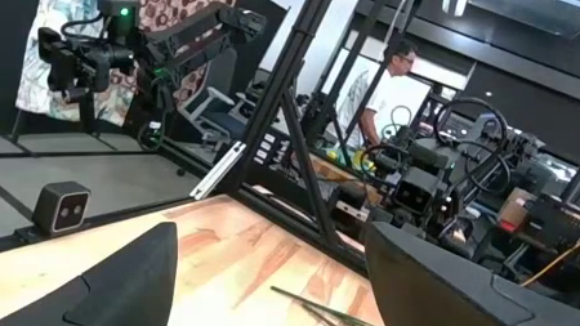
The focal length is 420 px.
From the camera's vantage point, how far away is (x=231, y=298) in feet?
1.565

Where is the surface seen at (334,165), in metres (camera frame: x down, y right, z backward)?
(0.013, 0.193, -1.928)

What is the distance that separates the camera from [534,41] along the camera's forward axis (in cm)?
409.4

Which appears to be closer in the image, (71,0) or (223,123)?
(71,0)

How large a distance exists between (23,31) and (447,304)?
2.934 metres

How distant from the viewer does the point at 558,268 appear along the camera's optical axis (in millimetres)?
4026

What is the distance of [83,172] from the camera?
2676 mm

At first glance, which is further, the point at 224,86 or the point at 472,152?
the point at 224,86

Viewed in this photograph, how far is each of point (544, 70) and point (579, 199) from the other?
121.8 cm

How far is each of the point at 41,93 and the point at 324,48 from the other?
92.77 inches

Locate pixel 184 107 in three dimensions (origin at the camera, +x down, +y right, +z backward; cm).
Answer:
(-52.2, -100.1, -388.2)

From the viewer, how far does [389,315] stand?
0.315 ft

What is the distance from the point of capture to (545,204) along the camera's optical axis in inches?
150.89

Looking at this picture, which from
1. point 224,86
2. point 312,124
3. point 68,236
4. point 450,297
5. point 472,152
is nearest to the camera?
point 450,297

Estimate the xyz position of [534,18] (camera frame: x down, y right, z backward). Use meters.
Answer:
(-1.279, 2.150, -3.988)

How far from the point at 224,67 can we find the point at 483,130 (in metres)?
3.128

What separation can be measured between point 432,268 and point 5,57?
292.6 cm

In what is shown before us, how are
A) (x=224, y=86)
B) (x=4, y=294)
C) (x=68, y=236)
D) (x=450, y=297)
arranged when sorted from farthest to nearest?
(x=224, y=86)
(x=68, y=236)
(x=4, y=294)
(x=450, y=297)

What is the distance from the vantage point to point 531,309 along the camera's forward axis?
6.7 cm

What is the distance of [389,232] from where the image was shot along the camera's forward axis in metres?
0.101

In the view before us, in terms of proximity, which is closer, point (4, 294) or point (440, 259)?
point (440, 259)

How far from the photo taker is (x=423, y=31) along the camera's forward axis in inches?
167.27

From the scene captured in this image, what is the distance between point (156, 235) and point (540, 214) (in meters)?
4.356
